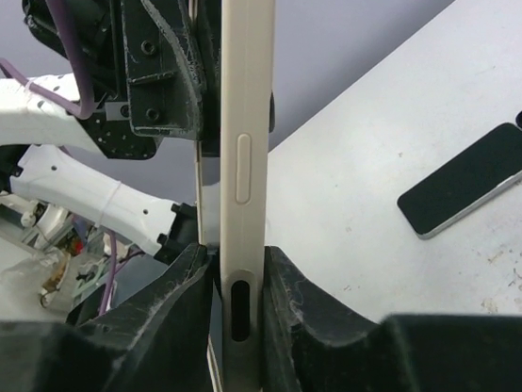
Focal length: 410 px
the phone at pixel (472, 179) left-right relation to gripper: right
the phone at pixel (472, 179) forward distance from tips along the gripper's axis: 8.4 in
